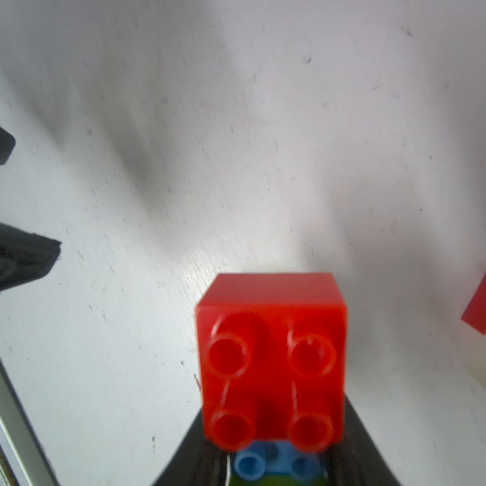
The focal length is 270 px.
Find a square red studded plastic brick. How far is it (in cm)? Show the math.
Position in the image: (272, 319)
Opposite edges: (200, 362), (344, 362)
Apparent span = 344 - 200 = 144 px
True span ≈ 3.2 cm
Depth = focal length · true span / apparent span = 270 · 3.2 / 144 = 6.0 cm
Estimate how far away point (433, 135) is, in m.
0.126
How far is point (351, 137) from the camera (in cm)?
13.1
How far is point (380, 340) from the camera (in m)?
0.139
